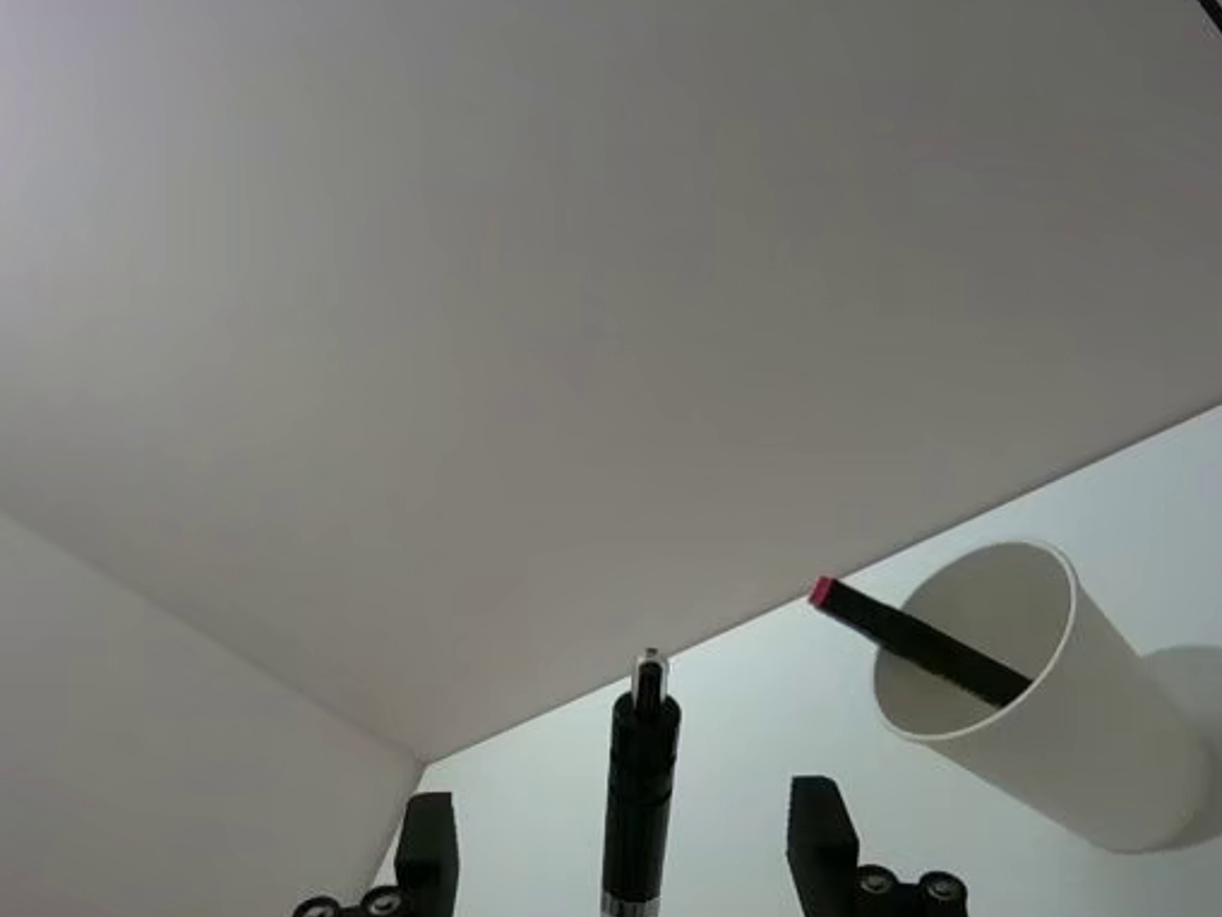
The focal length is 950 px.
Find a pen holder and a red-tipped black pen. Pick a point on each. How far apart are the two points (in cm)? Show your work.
Pen holder: pixel (1093, 745), depth ~ 32.4 cm
Red-tipped black pen: pixel (901, 634), depth ~ 36.9 cm
Gap in the image plane ~ 6.2 cm
Depth gap = 36.9 - 32.4 = 4.5 cm
Straight-line distance = sqrt(gap in the image plane**2 + depth gap**2) = sqrt(6.2**2 + 4.5**2) = 7.7 cm
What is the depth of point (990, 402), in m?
0.511
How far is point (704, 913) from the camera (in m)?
0.564
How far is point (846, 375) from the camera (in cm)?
52.5
